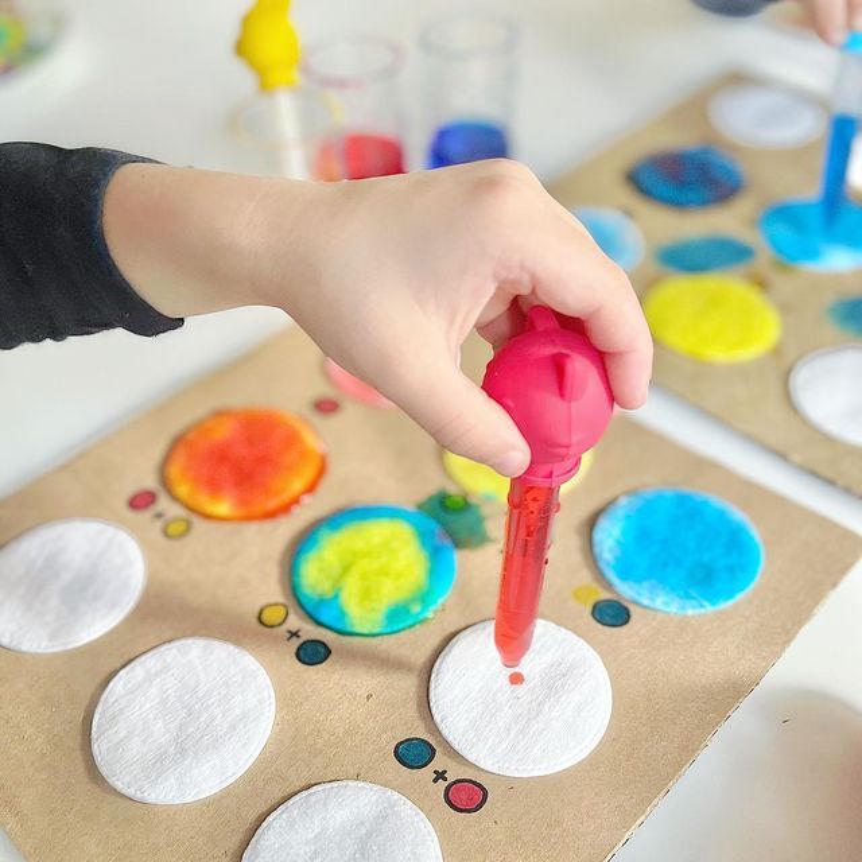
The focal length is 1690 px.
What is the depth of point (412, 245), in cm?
47.4
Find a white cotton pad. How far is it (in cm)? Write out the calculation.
Pixel: (523, 707)
Edges: (430, 695), (610, 707)
Apparent size = √((610 − 430)² + (707 − 695)²) = 180 px
True size ≈ 6.0 cm
Distance from the camera = focal length × true size / apparent size = 1690 × 6.0 / 180 = 56.3 cm
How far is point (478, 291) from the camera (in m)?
0.478
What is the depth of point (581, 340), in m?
0.490
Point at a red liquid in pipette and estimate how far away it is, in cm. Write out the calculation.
Pixel: (523, 567)
Edges: (508, 667), (535, 485)
Apparent size = √((535 − 508)² + (667 − 485)²) = 184 px
True size ≈ 5.8 cm
Distance from the camera = focal length × true size / apparent size = 1690 × 5.8 / 184 = 53.3 cm
